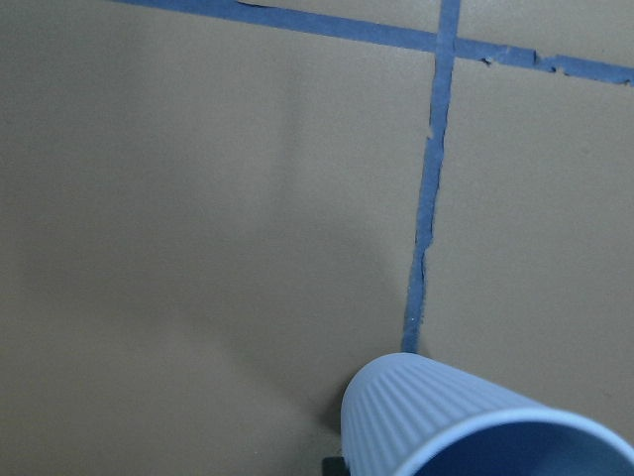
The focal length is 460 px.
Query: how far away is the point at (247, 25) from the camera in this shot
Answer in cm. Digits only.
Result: 22.0
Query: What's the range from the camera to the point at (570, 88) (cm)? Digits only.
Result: 23.6
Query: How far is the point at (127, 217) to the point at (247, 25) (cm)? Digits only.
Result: 10.7
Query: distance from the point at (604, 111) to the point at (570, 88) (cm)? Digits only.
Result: 2.2
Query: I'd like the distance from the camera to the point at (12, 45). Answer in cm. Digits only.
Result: 21.0
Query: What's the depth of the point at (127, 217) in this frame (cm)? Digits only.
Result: 21.4
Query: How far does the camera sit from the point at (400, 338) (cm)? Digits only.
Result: 22.6
